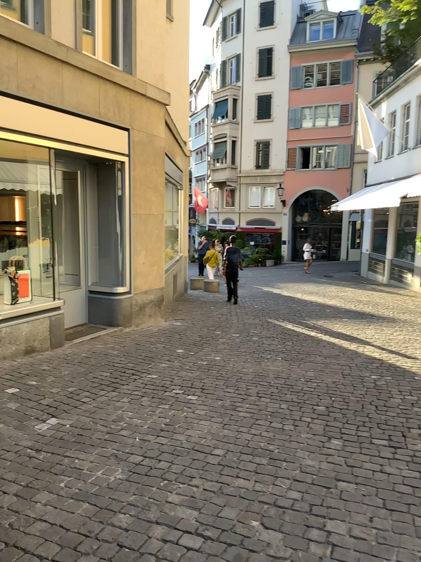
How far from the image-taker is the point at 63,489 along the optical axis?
2.52 meters

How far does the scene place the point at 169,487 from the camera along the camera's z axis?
101 inches

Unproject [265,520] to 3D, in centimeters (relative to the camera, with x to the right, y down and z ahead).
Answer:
(27, 120, 228)

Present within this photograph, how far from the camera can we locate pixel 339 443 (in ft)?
10.4

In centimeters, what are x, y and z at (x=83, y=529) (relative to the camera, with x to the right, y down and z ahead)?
(-59, 119, 219)

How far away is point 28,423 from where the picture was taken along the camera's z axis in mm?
3393

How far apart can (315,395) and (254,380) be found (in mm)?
665

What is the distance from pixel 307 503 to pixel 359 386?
219cm

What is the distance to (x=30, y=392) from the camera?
400 cm

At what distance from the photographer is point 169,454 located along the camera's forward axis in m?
2.95

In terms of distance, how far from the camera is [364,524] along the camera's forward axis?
225 centimetres

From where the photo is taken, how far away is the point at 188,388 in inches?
168

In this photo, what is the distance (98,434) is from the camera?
3223 mm

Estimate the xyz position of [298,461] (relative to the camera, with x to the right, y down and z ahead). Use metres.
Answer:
(0.55, 1.16, 2.90)
